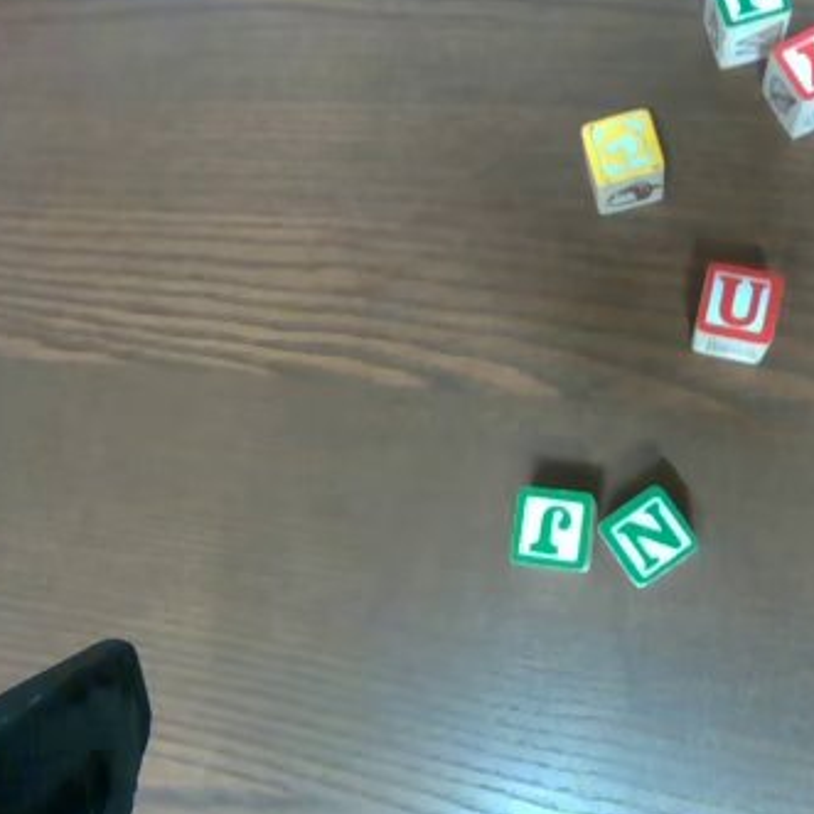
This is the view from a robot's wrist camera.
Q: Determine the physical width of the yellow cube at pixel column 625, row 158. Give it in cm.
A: 3 cm
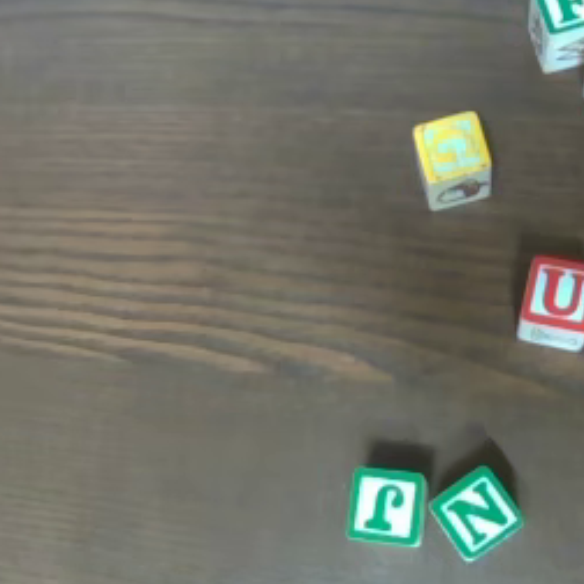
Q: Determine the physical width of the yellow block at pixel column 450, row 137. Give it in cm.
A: 3 cm
